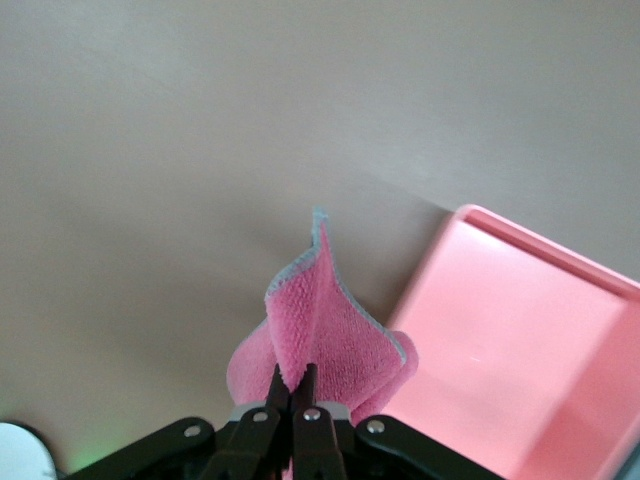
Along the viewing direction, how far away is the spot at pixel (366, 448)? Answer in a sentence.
Measured from the camera, the spot at pixel (366, 448) is 4.1 inches away.
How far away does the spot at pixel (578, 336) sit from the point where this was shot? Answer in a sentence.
The camera's distance to the spot at pixel (578, 336) comes out to 17.9 inches.
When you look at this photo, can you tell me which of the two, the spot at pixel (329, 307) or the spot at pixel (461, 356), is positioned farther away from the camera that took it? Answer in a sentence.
In this photo, of the spot at pixel (329, 307) and the spot at pixel (461, 356), the more distant one is the spot at pixel (461, 356).
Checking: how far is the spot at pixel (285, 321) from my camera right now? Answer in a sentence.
The spot at pixel (285, 321) is at a depth of 5.7 inches.
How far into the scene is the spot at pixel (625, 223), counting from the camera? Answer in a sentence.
From the lens, the spot at pixel (625, 223) is about 17.3 inches away.
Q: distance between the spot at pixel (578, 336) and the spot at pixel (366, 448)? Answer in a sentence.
Going straight from the spot at pixel (578, 336) to the spot at pixel (366, 448) covers 18.1 inches.
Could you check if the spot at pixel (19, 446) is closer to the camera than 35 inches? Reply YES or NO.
YES
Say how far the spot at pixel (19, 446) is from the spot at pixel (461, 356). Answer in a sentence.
The actual distance between the spot at pixel (19, 446) and the spot at pixel (461, 356) is close to 24.9 inches.
